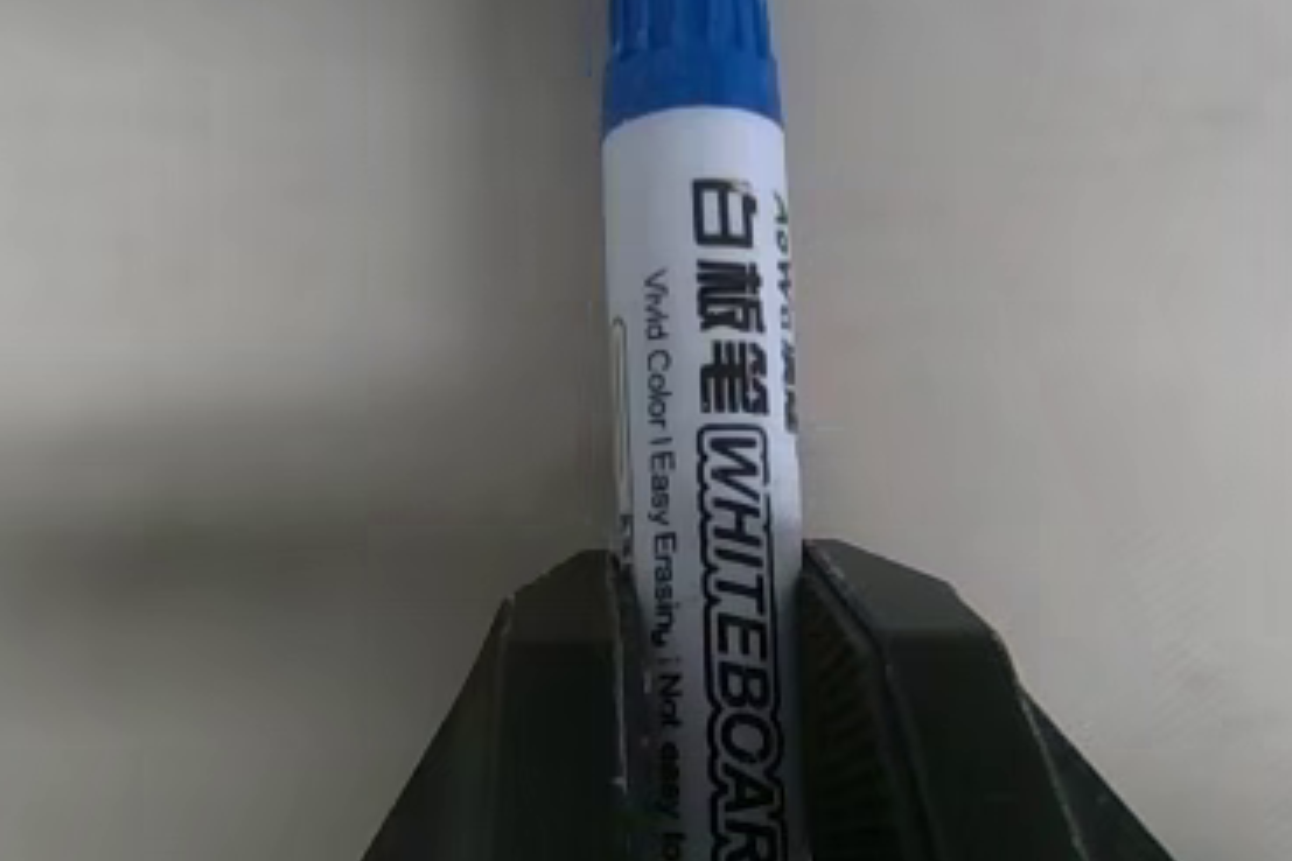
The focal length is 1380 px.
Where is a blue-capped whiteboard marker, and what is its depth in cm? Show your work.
Position in the image: (695, 505)
Endpoints: (617, 526), (798, 515)
Apparent size = √((798 - 617)² + (526 - 515)²) = 181 px
Physical size ≈ 1.2 cm
Distance = focal length · physical size / apparent size = 1380 · 1.2 / 181 = 9.1 cm
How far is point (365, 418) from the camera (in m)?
0.106
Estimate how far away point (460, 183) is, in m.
0.110
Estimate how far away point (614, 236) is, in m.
0.099
